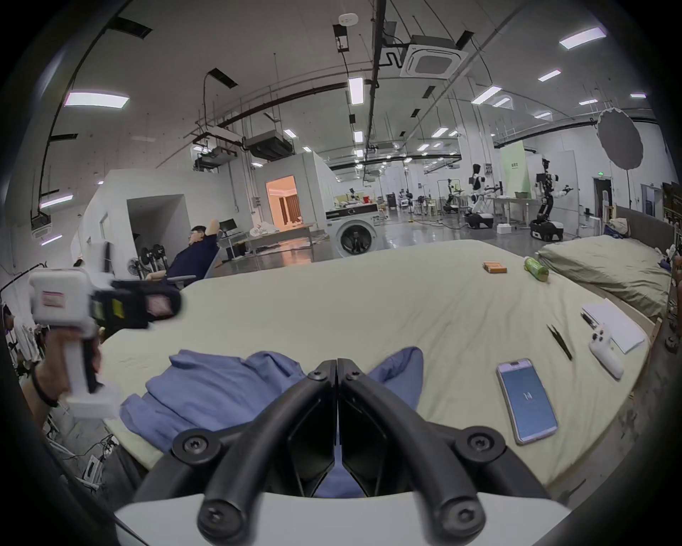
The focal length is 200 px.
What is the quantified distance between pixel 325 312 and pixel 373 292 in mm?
174

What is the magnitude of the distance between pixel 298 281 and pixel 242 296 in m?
0.27

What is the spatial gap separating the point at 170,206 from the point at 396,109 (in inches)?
375.80

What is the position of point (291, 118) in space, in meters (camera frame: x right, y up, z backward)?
(-2.109, 6.534, -6.708)

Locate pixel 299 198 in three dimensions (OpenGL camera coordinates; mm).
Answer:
(-1497, 2686, -6863)

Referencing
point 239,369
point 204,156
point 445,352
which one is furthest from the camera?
point 204,156

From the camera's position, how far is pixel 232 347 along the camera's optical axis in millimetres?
477

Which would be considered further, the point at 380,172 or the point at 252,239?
the point at 380,172

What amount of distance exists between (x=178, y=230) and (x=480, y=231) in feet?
26.17

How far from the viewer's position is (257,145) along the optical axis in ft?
16.33

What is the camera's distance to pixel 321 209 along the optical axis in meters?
6.93

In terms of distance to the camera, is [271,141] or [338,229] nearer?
[338,229]

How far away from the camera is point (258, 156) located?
18.287 feet

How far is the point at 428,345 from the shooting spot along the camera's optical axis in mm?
371

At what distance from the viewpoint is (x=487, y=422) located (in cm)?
18.0

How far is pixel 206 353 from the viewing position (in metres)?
0.46

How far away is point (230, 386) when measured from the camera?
339 mm

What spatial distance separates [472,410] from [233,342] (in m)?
0.57

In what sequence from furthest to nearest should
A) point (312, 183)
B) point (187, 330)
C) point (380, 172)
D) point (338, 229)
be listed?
point (380, 172) → point (312, 183) → point (338, 229) → point (187, 330)

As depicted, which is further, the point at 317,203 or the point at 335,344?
the point at 317,203

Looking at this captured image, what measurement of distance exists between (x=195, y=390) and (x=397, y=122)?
10233mm

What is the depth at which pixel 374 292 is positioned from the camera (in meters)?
0.66

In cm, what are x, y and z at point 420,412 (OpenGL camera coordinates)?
(11.8, -20.5, -23.9)
